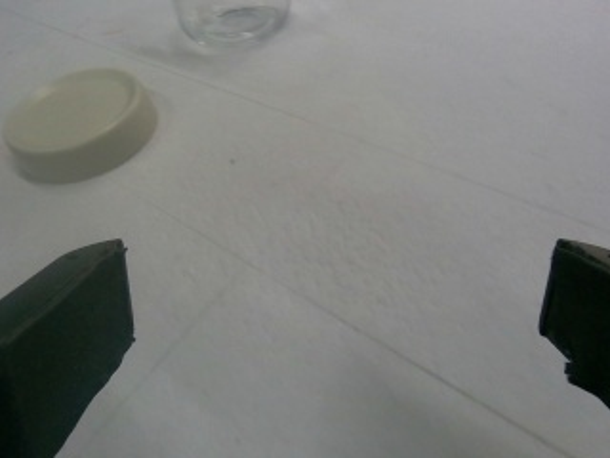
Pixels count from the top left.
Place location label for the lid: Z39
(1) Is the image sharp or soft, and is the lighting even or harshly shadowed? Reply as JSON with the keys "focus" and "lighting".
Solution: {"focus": "soft", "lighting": "even"}
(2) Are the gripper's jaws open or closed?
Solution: Open
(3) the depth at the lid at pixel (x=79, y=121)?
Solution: Approximately 0.231 metres.
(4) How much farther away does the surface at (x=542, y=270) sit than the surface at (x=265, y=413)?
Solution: Around 0.023 metres deeper.
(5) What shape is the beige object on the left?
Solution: It is a round, flat disc with a raised rim.
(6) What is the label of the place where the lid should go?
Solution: The lid should go to the place labelled Z39.
